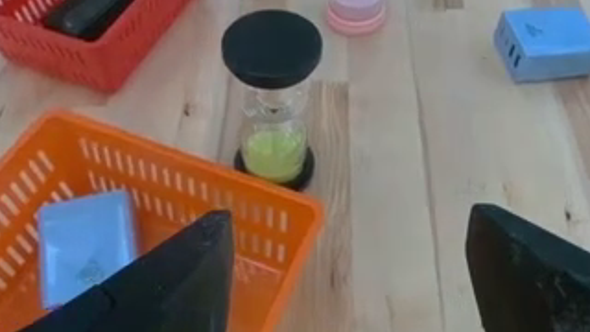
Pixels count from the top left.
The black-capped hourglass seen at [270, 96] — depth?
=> 28.8 centimetres
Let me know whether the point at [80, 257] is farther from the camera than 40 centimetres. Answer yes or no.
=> no
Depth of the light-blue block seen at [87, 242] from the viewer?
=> 29.0 centimetres
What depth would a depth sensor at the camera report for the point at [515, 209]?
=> 33.6 centimetres
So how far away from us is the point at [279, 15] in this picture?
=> 28.3 centimetres
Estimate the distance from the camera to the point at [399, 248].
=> 32.2 centimetres
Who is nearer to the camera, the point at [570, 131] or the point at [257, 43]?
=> the point at [257, 43]
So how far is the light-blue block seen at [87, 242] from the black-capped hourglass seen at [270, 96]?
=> 11.2 centimetres
